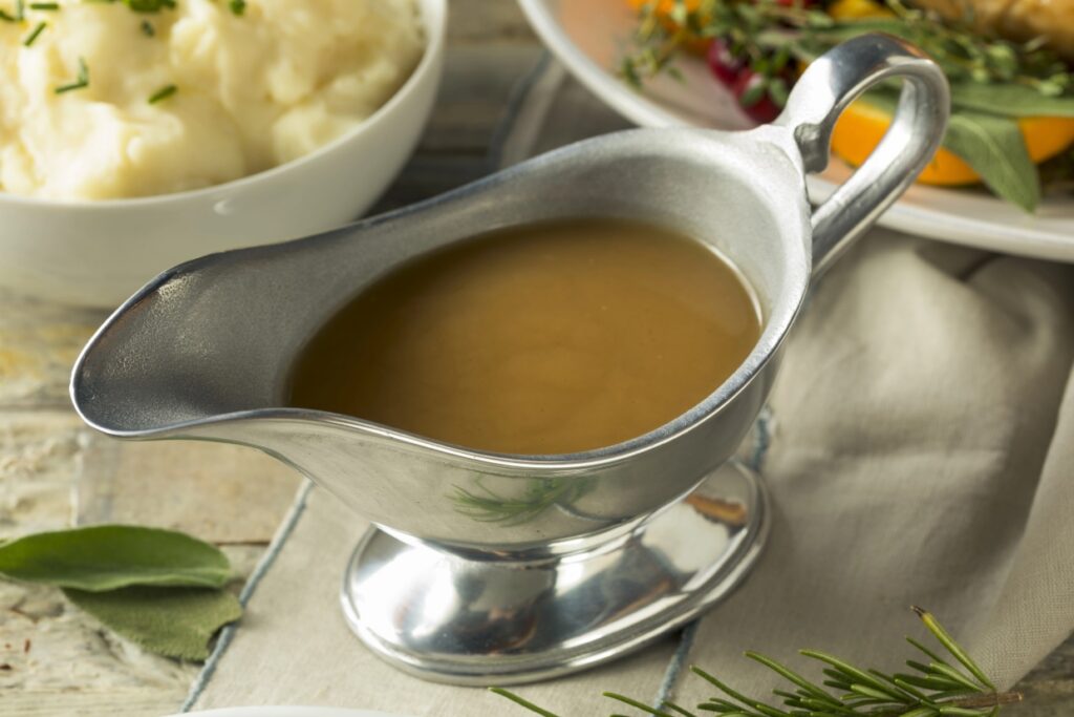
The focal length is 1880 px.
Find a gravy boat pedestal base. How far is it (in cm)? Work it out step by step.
Location: (553, 590)
Edge pixels: (360, 635), (763, 542)
Span in the image = √((763 − 360)² + (635 − 542)²) = 414 px
True span ≈ 9.2 cm
Depth = focal length × true span / span in the image = 1880 × 9.2 / 414 = 41.8 cm
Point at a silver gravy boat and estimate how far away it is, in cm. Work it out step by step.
Location: (522, 512)
Edge pixels: (116, 436), (941, 132)
Span in the image = √((941 − 116)² + (436 − 132)²) = 879 px
True span ≈ 19.3 cm
Depth = focal length × true span / span in the image = 1880 × 19.3 / 879 = 41.3 cm
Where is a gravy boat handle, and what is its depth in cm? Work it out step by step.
Location: (890, 150)
Edge pixels: (819, 273), (893, 37)
Span in the image = √((893 − 819)² + (273 − 37)²) = 247 px
True span ≈ 5.5 cm
Depth = focal length × true span / span in the image = 1880 × 5.5 / 247 = 41.9 cm
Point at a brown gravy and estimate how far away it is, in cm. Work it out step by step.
Location: (536, 339)
Edge pixels: (295, 371), (755, 310)
Span in the image = √((755 − 295)² + (371 − 310)²) = 464 px
True span ≈ 10.3 cm
Depth = focal length × true span / span in the image = 1880 × 10.3 / 464 = 41.7 cm
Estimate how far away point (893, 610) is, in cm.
42.3
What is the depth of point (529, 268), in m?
0.434
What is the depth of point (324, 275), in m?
0.421
